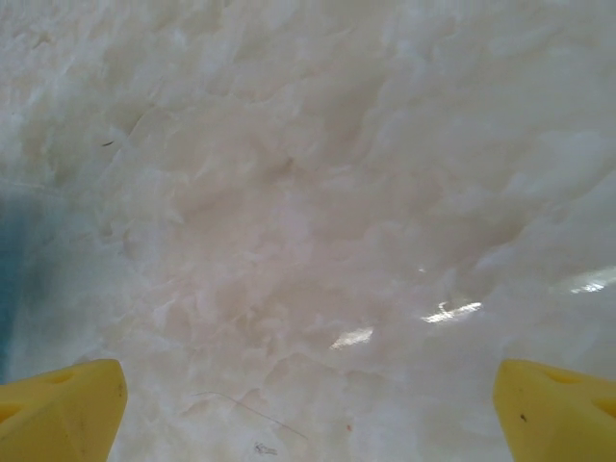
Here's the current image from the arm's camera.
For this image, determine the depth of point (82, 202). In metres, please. 0.286
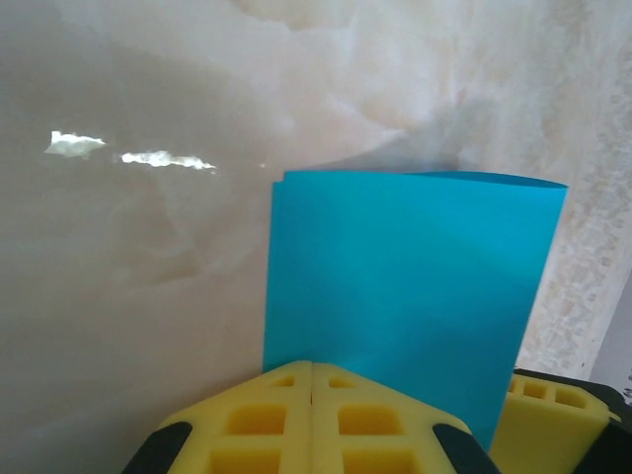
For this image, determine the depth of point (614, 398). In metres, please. 0.128
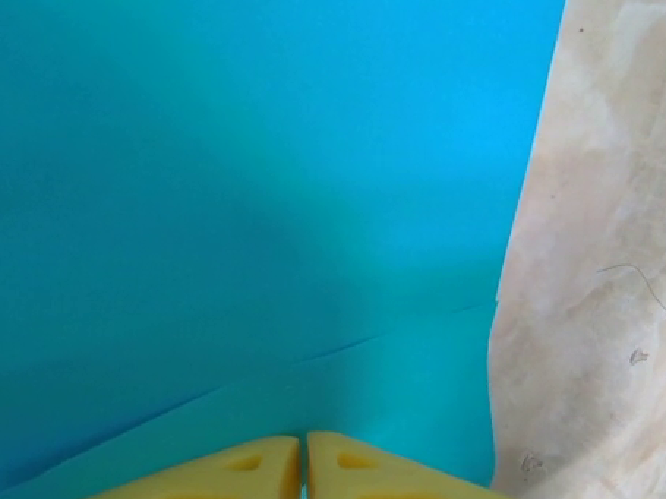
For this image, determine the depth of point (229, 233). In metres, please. 0.072
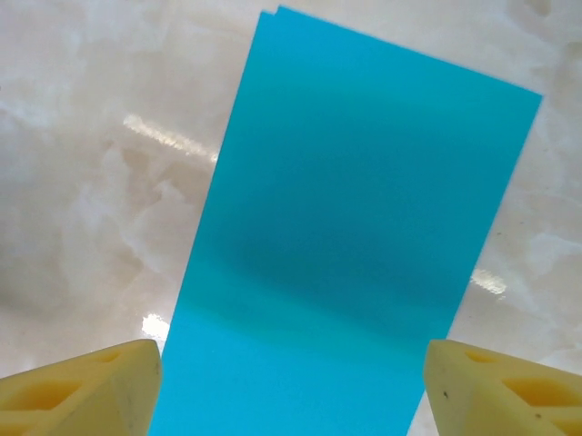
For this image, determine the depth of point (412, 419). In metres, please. 0.133
